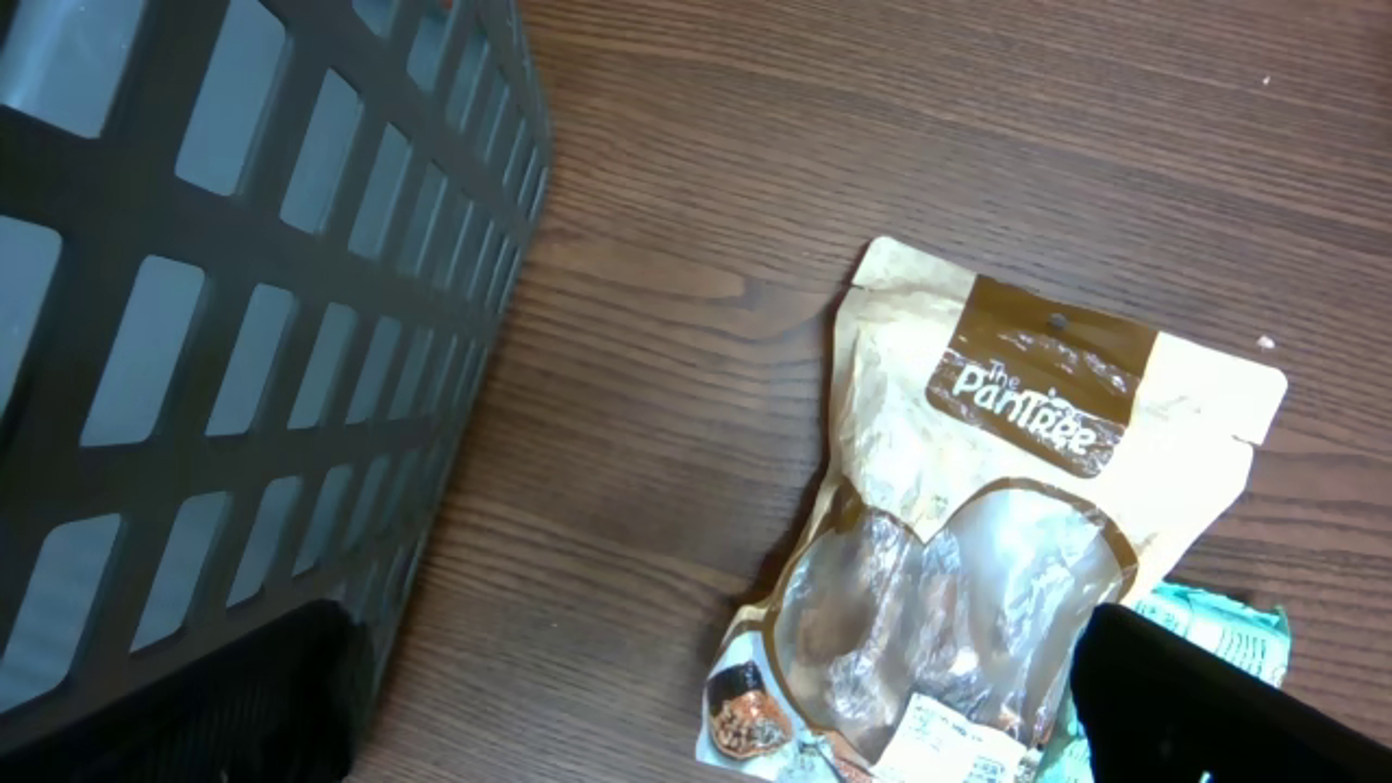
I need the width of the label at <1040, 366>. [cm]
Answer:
6.9 centimetres
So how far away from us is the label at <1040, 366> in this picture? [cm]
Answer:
26.2 centimetres
